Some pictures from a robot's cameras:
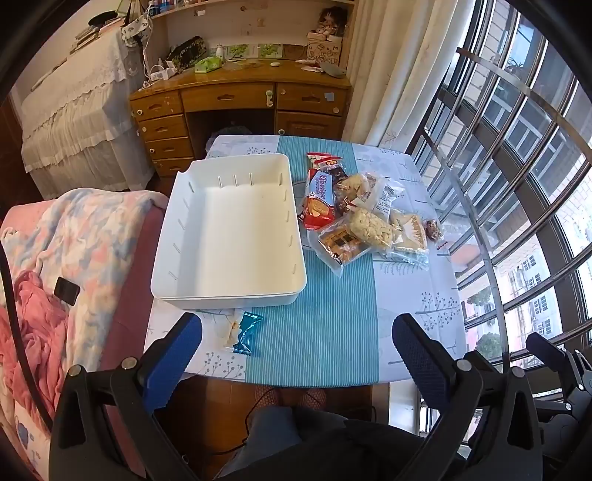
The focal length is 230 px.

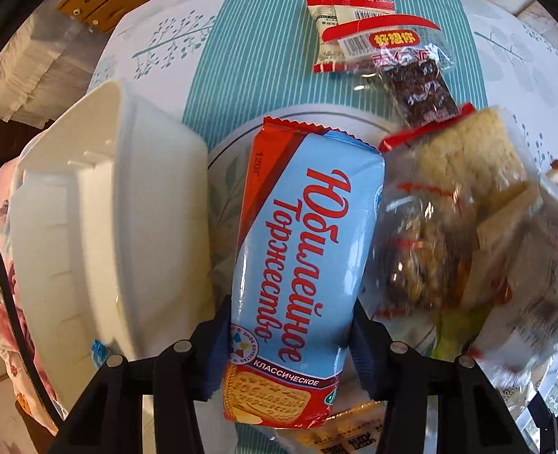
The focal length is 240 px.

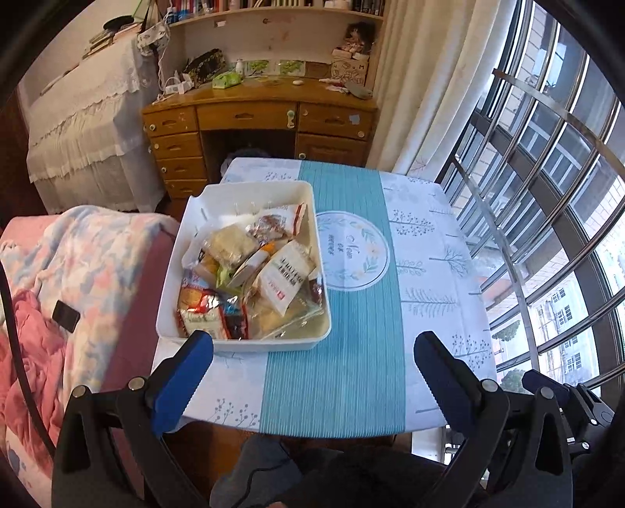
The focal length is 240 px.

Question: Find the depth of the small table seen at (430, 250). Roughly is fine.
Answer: Approximately 511mm

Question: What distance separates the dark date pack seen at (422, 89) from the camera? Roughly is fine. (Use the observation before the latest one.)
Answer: Approximately 103mm

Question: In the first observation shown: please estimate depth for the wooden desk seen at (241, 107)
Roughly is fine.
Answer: Approximately 948mm

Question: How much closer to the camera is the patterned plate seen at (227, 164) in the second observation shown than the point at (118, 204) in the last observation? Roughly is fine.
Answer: 1054mm

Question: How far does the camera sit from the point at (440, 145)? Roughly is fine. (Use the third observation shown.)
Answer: Approximately 538mm

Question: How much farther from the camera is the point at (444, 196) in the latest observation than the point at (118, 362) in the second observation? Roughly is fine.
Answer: 580mm

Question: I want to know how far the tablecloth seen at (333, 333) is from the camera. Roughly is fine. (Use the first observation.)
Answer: Approximately 378mm

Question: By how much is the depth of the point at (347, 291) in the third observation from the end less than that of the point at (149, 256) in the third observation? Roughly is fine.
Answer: 160mm

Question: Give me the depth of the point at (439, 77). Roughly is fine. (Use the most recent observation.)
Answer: Approximately 375mm

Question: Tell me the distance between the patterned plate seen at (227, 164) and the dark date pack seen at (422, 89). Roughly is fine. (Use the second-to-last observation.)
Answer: Approximately 133mm

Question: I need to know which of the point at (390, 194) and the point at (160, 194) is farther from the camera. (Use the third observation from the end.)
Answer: The point at (160, 194)

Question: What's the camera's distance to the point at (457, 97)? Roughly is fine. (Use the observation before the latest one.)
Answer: Approximately 115mm

